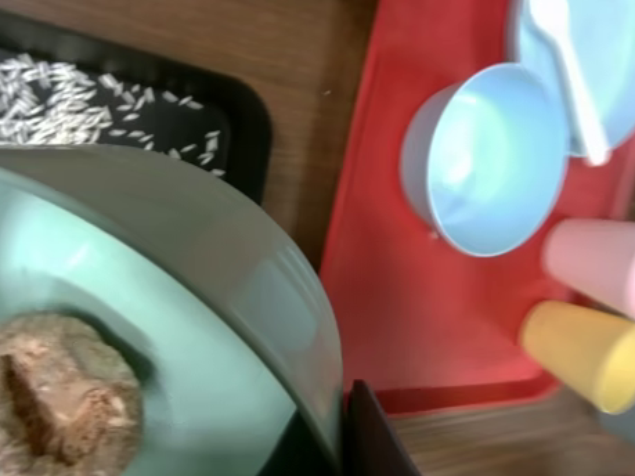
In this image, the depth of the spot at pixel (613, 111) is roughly 369 millimetres.
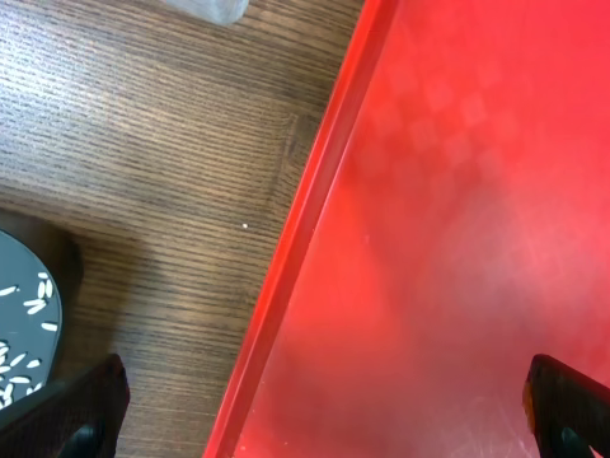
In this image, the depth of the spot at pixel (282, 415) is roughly 185 millimetres.
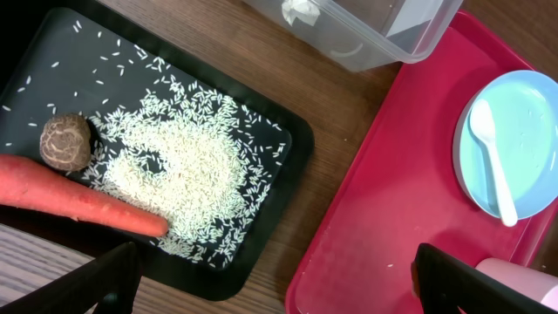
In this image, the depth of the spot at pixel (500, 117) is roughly 358 millimetres.
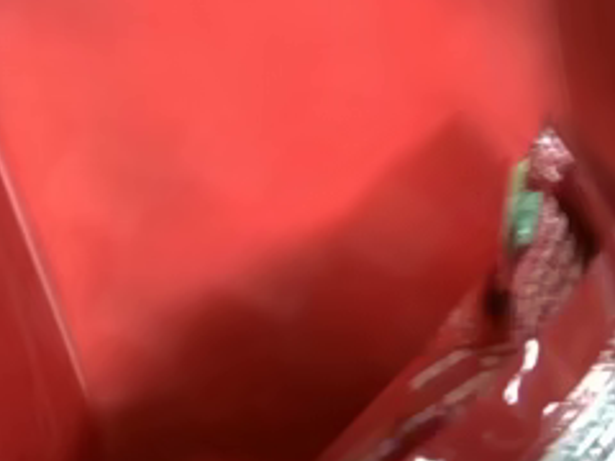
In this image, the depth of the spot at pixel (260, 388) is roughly 119 millimetres.
